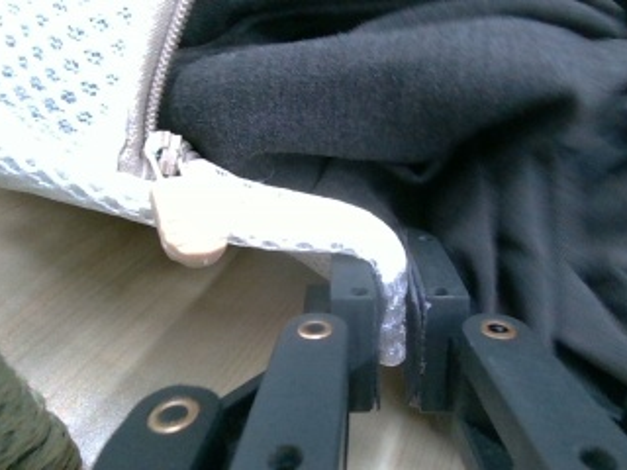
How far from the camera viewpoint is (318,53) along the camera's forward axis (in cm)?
9.2

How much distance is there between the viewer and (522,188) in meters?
0.104

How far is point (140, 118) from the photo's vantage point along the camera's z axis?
0.346ft

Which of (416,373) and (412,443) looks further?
(412,443)

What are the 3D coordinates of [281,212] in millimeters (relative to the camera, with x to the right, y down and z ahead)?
(-7, -5, 91)

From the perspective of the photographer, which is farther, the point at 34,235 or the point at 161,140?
the point at 34,235

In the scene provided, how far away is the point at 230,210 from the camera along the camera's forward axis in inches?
3.61

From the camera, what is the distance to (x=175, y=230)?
0.299 ft

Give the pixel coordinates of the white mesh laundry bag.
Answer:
(44,89)

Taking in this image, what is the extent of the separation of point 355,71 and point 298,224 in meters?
0.034

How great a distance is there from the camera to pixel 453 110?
0.088 m

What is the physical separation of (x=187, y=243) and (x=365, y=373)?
0.148 feet

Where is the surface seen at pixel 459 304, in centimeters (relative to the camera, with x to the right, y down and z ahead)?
(2.6, 1.2, 7.4)

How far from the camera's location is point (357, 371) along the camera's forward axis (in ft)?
0.247

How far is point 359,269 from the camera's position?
0.280 ft

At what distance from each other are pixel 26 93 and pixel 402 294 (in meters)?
0.129

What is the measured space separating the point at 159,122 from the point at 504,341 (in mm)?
95

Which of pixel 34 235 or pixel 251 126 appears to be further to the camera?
pixel 34 235
